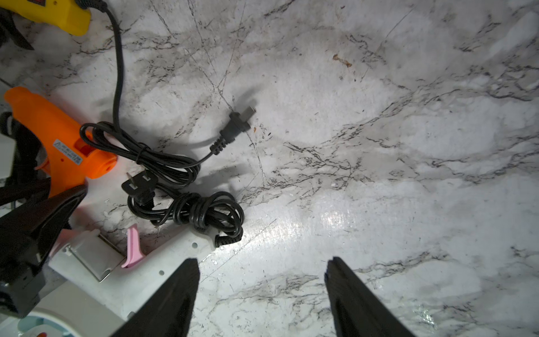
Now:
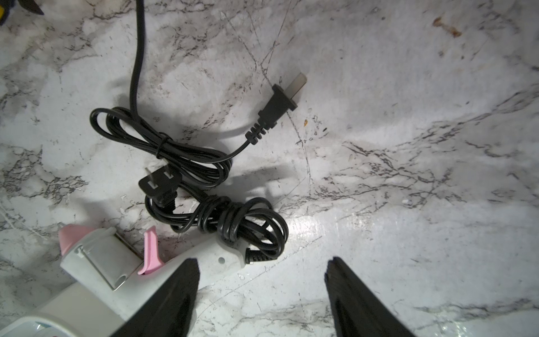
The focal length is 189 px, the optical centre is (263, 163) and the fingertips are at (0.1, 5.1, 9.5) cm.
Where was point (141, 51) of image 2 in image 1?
[121, 78]
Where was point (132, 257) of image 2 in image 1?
[115, 254]
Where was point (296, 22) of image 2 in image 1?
[241, 57]
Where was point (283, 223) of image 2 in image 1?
[239, 209]
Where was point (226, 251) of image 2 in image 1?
[198, 237]
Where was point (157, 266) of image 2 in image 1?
[138, 259]
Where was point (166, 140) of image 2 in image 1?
[145, 149]
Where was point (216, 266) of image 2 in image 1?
[190, 250]
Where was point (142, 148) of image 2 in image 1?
[124, 155]
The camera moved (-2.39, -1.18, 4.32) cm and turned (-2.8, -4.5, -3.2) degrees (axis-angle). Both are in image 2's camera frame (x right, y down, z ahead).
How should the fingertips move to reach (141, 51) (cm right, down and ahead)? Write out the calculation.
Match in image 1: (121, 78)
Lens distortion: small
With the camera's turn undone = (121, 78) rotated by (2.8, 4.5, 3.2) degrees = (145, 64)
Shift in y = 64 - 51 = 13 px
Pixels from centre = 64 - 163 = -99 px
Depth = (focal length × move down - pixels from centre × move ahead) / shift = (189 × (-1.18) - (-99) × 4.32) / 13 = (-223.02 - (-427.68)) / 13 = 204.66 / 13 = 15.7 cm
Right of the camera ≈ -10.1 cm
Down from the camera ≈ -8.7 cm
From the fingertips = (right, down, depth) - fingertips = (-10.1, -8.7, 15.7) - (0.1, 5.1, 9.5) = (-10.2, -13.8, 6.2) cm
Between the fingers? no
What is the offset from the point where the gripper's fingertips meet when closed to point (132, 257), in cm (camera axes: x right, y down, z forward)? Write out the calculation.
Match in image 1: (115, 254)
Lens distortion: small
With the camera's turn undone = (115, 254) rotated by (2.8, 4.5, 3.2) degrees = (136, 231)
Shift in y = 231 - 257 = -26 px
Pixels from centre = 231 - 163 = 68 px
Depth = (focal length × move down - pixels from centre × move ahead) / shift = (189 × (-1.18) - 68 × 4.32) / (-26) = (-223.02 - 293.76) / (-26) = -516.78 / (-26) = 19.9 cm
Right of the camera ≈ -13.8 cm
Down from the camera ≈ 9.2 cm
From the fingertips = (right, down, depth) - fingertips = (-13.8, 9.2, 19.9) - (0.1, 5.1, 9.5) = (-13.9, 4.1, 10.4) cm
Between the fingers? no
